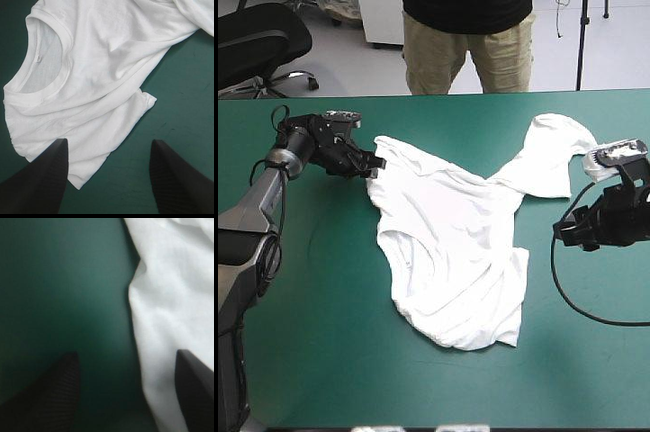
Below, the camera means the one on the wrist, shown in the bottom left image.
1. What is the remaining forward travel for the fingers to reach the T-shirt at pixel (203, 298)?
Around 34 mm to go.
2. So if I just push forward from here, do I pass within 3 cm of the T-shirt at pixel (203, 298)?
no
